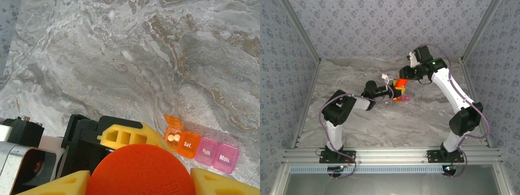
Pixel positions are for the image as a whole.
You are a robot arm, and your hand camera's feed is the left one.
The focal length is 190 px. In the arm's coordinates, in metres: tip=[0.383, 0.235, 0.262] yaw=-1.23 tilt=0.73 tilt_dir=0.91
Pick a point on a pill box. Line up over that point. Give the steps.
Pill box: pixel (201, 147)
Where the gripper would land: (139, 179)
Gap right in the image: about 0.002 m
Gap up in the image: about 0.005 m
Image right, in the arm's axes = (cos(yaw), sin(yaw)) = (cos(-1.23), sin(-1.23)) = (0.334, -0.942)
Image up, in the arm's axes = (-sin(yaw), cos(yaw)) = (0.942, 0.334)
Move = gap right * image right + gap up * image up = 0.002 * (0.334, -0.942) + 0.005 * (0.942, 0.334) = (0.005, 0.000) m
Target = tip + move = (0.383, 0.235) + (0.005, 0.000) = (0.388, 0.235) m
Distance to move = sqrt(0.005^2 + 0.000^2) = 0.005 m
Already lined up (within 0.02 m)? 0.005 < 0.02, so yes
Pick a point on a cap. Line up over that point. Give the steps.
Cap: pixel (141, 176)
Where the gripper would land: (139, 179)
Gap right in the image: about 0.007 m
Gap up in the image: about 0.004 m
Image right, in the arm's axes = (cos(yaw), sin(yaw)) = (cos(-1.23), sin(-1.23)) = (0.334, -0.942)
Image up, in the arm's axes = (-sin(yaw), cos(yaw)) = (0.942, 0.334)
Move = gap right * image right + gap up * image up = 0.007 * (0.334, -0.942) + 0.004 * (0.942, 0.334) = (0.006, -0.005) m
Target = tip + move = (0.383, 0.235) + (0.006, -0.005) = (0.389, 0.230) m
Distance to move = sqrt(0.006^2 + (-0.005)^2) = 0.008 m
Already lined up (within 0.02 m)? 0.008 < 0.02, so yes
